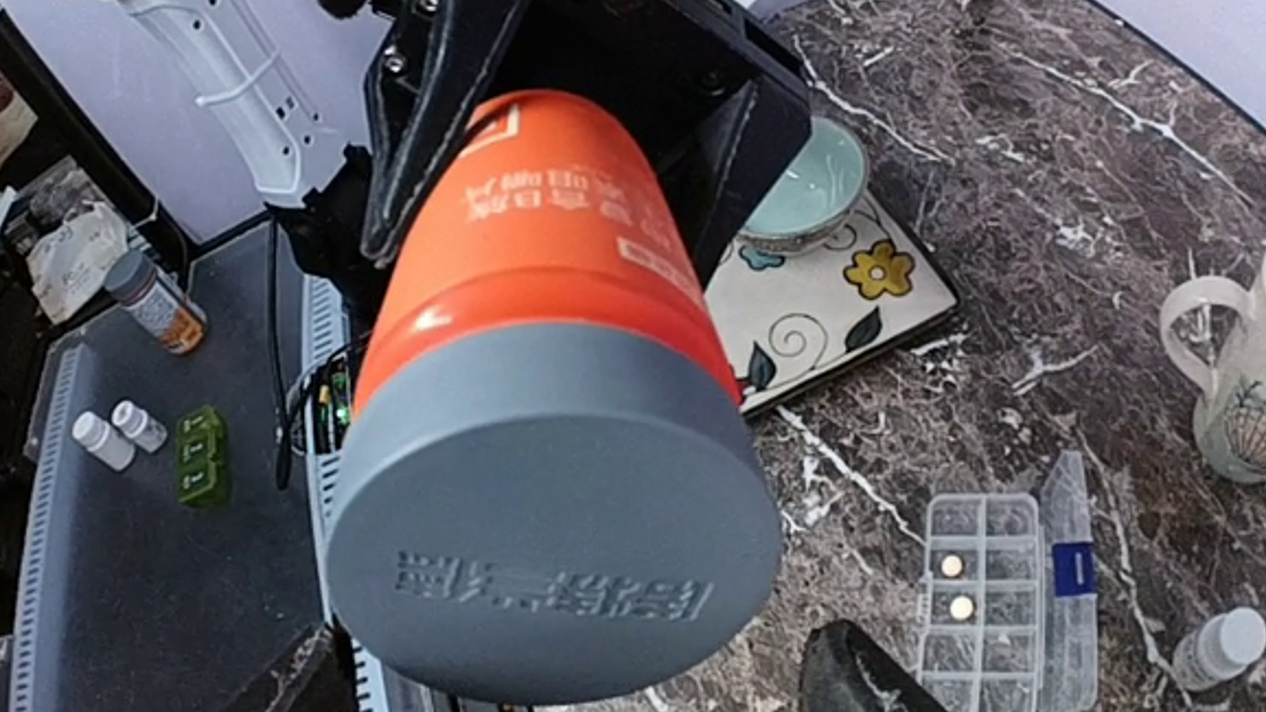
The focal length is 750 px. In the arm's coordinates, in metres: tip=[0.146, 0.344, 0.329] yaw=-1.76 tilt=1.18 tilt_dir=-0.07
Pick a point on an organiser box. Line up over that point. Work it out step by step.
Organiser box: at (982, 632)
Going straight down, the gripper lands at: (578, 665)
Offset right in the image ≈ 0.129 m
Offset up in the image ≈ 0.055 m
Image right, in the arm's axes = (cos(yaw), sin(yaw)) = (cos(-1.76), sin(-1.76)) = (-0.188, -0.982)
Image up, in the arm's axes = (-sin(yaw), cos(yaw)) = (0.982, -0.188)
Move = offset right · image right + offset up · image up = 0.129 · (-0.188, -0.982) + 0.055 · (0.982, -0.188) = (0.030, -0.137) m
Goal = tip + move = (0.146, 0.344) + (0.030, -0.137) = (0.176, 0.207) m
Distance to move = √(0.030² + (-0.137)²) = 0.140 m
Lined up before the move (within 0.02 m)? 0.140 ≥ 0.02, so no
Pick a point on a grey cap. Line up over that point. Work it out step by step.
Grey cap: at (553, 513)
Going straight down, the gripper lands at: (578, 665)
Offset right in the image ≈ 0.009 m, after correcting for the viewing angle (in raw pixels, the point is left of the landing spot)
Offset up in the image ≈ 0.007 m
Image right, in the arm's axes = (cos(yaw), sin(yaw)) = (cos(-1.76), sin(-1.76)) = (-0.188, -0.982)
Image up, in the arm's axes = (-sin(yaw), cos(yaw)) = (0.982, -0.188)
Move = offset right · image right + offset up · image up = 0.009 · (-0.188, -0.982) + 0.007 · (0.982, -0.188) = (0.005, -0.010) m
Goal = tip + move = (0.146, 0.344) + (0.005, -0.010) = (0.151, 0.334) m
Distance to move = √(0.005² + (-0.010)²) = 0.011 m
Lined up before the move (within 0.02 m)? 0.011 < 0.02, so yes
